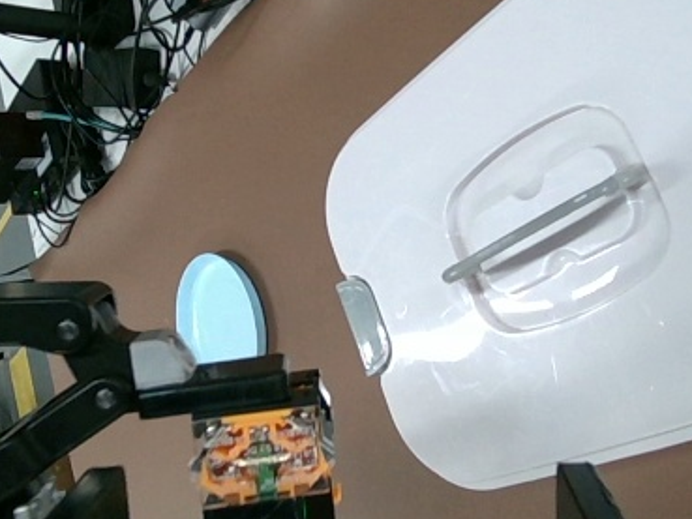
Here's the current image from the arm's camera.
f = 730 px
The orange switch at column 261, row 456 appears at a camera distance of 24.5 centimeters.
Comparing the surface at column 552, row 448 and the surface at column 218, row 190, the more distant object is the surface at column 218, row 190.
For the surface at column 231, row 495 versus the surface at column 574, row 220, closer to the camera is the surface at column 231, row 495.
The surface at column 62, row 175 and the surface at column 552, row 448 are 103.2 centimeters apart.
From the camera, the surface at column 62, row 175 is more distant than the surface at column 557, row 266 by 84.0 centimeters.
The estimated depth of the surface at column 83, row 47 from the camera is 108.3 centimeters.
